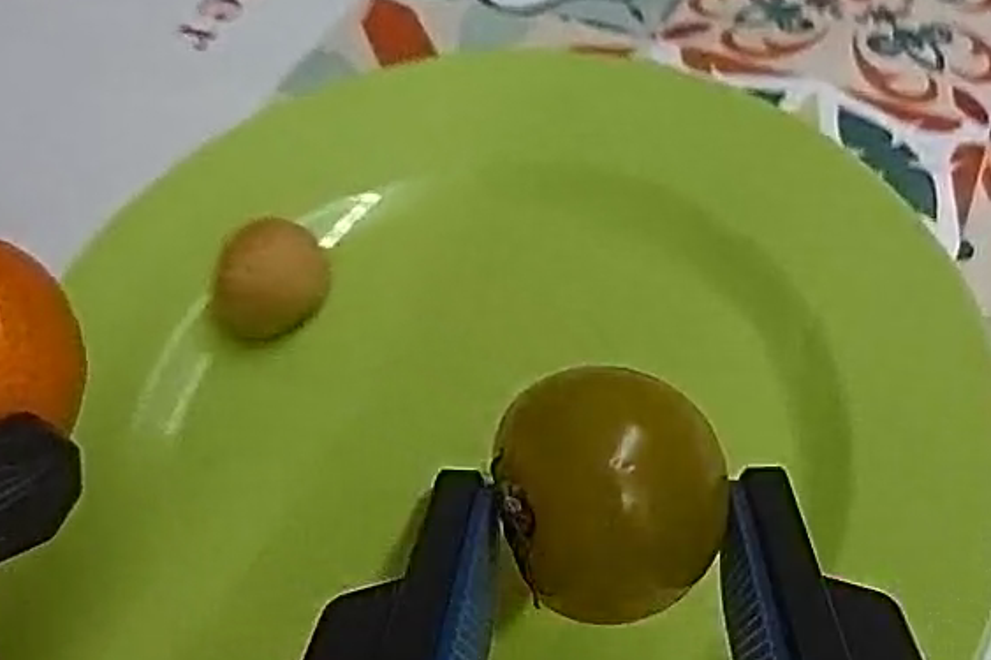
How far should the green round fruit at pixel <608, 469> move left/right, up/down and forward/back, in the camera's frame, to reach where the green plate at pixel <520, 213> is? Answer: left: 0.9 inches, up: 1.0 inches, forward: 6.2 inches
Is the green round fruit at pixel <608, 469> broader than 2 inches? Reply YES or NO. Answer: NO
